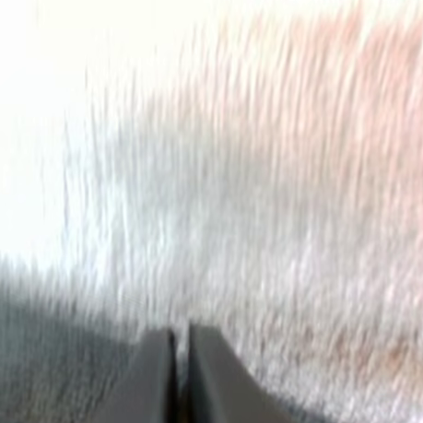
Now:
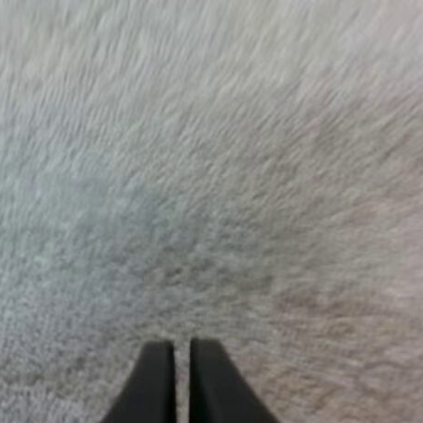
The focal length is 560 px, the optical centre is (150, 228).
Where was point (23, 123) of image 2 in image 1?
out of view
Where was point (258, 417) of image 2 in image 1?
on the gripper
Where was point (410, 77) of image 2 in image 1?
out of view
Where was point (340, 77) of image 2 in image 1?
out of view
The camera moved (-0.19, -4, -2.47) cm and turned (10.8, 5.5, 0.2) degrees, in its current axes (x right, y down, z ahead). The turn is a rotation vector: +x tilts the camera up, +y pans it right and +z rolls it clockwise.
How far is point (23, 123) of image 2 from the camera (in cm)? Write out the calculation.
Match in image 1: out of view, so can't triangulate
Depth ~ 19.0 cm
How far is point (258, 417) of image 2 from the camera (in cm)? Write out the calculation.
Match in image 1: it moves with the camera, so can't triangulate
Depth ~ 7.9 cm
